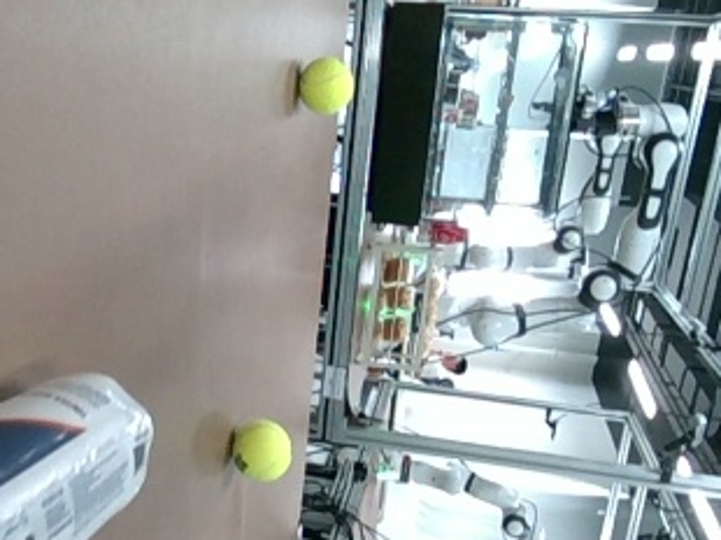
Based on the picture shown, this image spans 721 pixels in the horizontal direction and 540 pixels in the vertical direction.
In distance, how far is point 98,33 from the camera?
510mm

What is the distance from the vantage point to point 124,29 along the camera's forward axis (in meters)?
0.55

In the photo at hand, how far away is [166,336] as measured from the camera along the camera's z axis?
69.2cm

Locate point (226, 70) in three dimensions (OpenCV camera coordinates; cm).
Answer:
(-11.9, -17.2, 80.3)

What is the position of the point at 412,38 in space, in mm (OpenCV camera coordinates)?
(105, -504, 2110)

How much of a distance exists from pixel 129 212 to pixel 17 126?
0.17 metres

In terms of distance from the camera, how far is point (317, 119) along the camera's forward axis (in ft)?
4.37

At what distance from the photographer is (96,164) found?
0.52m

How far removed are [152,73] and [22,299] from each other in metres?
0.22

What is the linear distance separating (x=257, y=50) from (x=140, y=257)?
0.36 meters

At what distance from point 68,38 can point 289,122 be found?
66.0 centimetres

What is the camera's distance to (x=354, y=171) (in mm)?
2134

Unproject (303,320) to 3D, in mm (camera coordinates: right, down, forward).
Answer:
(-92, 79, 1418)

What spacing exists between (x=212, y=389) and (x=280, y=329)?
349 millimetres

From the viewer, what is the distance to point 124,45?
553 millimetres

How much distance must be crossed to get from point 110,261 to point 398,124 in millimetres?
1656

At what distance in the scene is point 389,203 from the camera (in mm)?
2229

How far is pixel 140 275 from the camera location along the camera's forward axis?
0.62 meters
